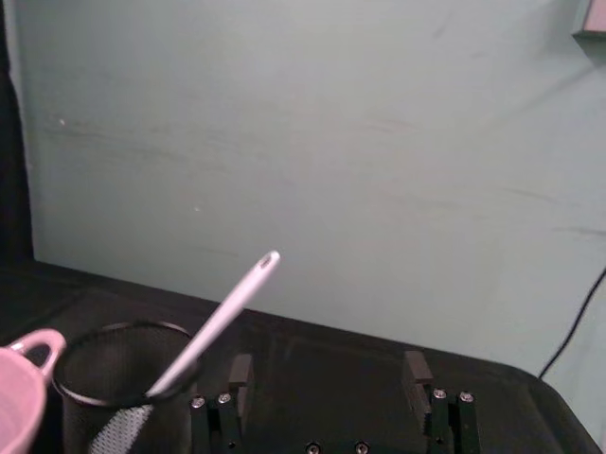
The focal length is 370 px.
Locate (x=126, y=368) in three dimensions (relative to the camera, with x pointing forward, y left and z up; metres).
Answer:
(0.273, 0.129, -0.104)

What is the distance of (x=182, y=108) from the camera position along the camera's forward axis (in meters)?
0.764

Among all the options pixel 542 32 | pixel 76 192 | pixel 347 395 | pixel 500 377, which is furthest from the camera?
pixel 76 192

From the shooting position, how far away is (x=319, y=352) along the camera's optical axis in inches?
17.68

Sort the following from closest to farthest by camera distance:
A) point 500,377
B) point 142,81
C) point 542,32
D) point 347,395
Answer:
point 347,395, point 500,377, point 542,32, point 142,81

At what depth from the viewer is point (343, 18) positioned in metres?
0.677

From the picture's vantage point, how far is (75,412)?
0.207 metres

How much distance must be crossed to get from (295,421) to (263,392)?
45 mm

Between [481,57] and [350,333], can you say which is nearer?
[350,333]

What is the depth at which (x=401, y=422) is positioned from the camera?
37.0 centimetres

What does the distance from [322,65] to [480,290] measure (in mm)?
555

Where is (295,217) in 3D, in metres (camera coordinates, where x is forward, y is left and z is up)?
(0.787, 0.013, 0.023)

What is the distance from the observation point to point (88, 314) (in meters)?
0.441

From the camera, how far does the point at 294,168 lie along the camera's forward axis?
29.99 inches

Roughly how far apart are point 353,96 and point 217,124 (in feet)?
0.917

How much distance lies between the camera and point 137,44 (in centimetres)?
74.5

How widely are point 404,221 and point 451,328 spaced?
262mm

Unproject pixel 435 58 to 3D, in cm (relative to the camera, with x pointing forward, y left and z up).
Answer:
(67.2, -24.1, 30.9)

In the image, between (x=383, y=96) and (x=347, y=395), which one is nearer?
(x=347, y=395)

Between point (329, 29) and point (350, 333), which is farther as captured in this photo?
point (329, 29)

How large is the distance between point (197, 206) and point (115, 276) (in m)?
0.283

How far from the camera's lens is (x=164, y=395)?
0.218 m

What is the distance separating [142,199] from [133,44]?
1.040 feet
